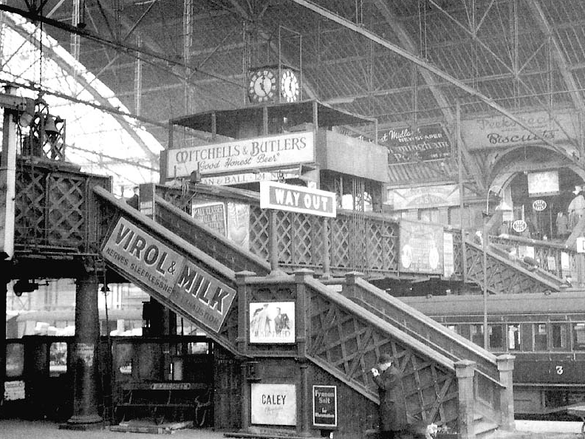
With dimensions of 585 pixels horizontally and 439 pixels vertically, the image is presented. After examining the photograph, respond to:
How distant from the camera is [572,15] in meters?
35.5

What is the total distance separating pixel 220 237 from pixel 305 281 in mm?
3238

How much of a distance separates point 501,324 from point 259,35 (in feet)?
75.3

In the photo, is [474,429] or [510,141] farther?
[510,141]

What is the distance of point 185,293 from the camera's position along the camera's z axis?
638 inches

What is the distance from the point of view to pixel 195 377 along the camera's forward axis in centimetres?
1738

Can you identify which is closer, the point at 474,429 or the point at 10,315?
the point at 474,429

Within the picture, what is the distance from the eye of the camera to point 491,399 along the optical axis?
16278 millimetres

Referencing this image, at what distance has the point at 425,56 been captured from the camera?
3762cm

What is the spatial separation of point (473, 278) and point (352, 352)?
15.7m

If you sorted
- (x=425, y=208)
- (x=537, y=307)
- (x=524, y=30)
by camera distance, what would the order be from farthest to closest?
(x=425, y=208)
(x=524, y=30)
(x=537, y=307)

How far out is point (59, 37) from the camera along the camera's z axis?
146ft

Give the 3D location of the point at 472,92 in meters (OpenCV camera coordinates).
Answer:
(7.55, -5.32, 32.76)

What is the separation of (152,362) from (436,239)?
1245 cm

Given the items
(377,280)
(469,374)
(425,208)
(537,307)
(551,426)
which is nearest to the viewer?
(469,374)

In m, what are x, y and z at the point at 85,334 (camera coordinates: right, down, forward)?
(-4.49, 2.49, 17.23)

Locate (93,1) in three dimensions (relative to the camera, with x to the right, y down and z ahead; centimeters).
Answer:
(-989, -1082, 3949)

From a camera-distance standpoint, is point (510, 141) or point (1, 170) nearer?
point (1, 170)

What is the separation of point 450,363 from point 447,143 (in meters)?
31.5

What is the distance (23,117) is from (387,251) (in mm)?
12476

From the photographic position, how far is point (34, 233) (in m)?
16.6

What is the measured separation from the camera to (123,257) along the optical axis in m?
17.1

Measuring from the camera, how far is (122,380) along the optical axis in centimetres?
1755
